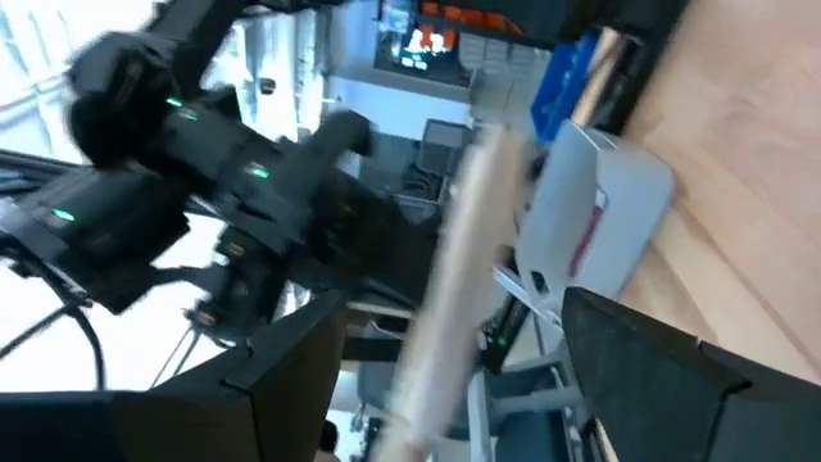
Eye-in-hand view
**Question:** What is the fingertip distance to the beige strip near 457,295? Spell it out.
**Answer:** one inch

